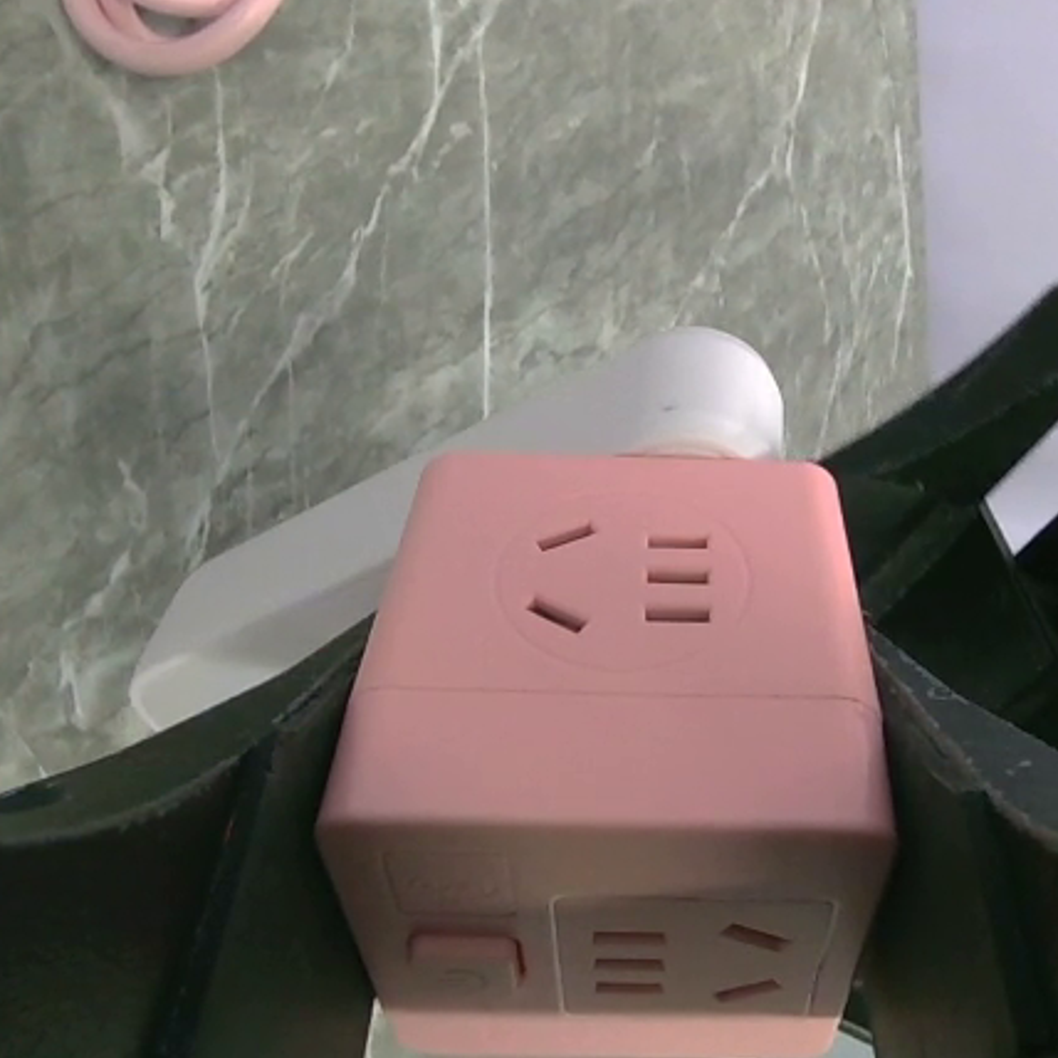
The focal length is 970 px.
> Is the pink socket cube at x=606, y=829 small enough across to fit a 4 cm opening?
No.
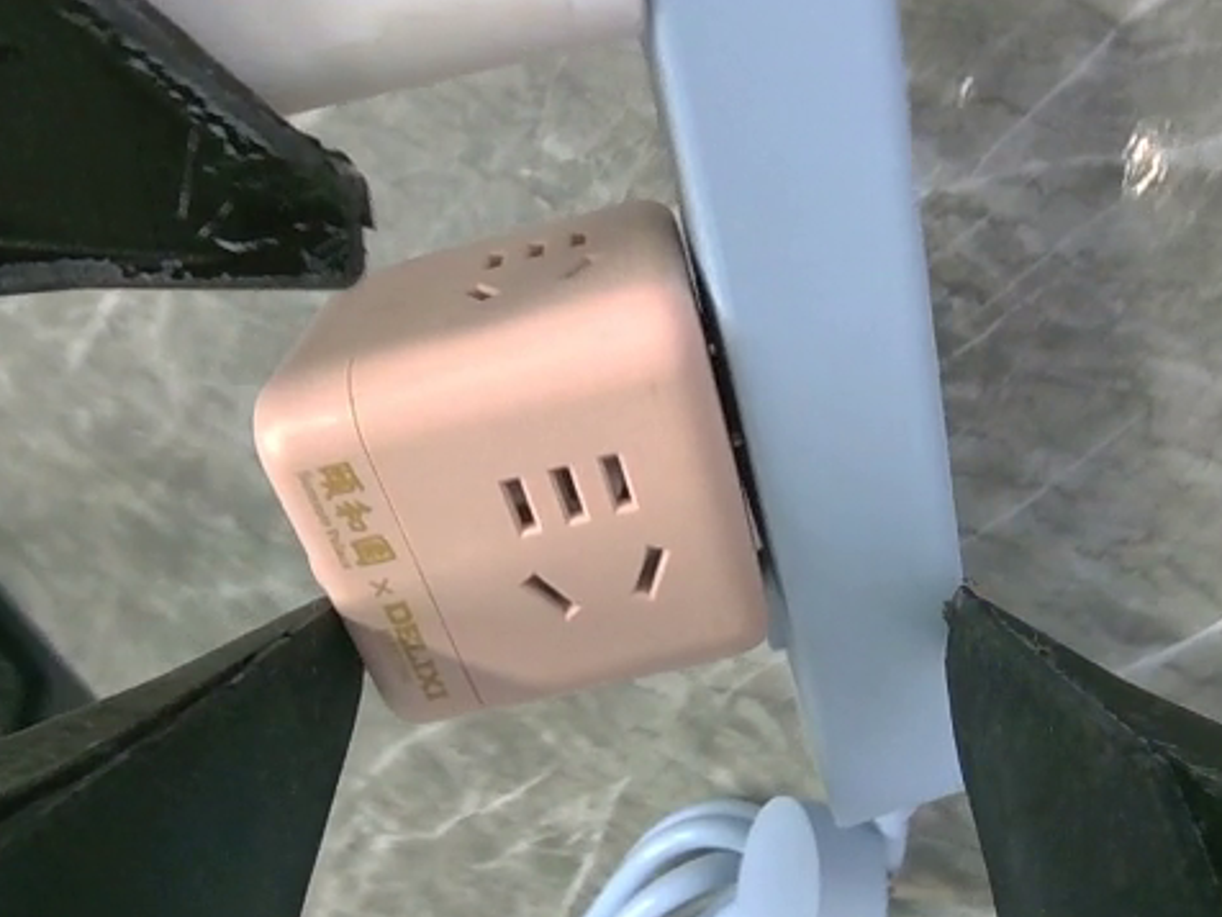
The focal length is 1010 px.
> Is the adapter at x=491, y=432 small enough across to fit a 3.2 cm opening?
No.
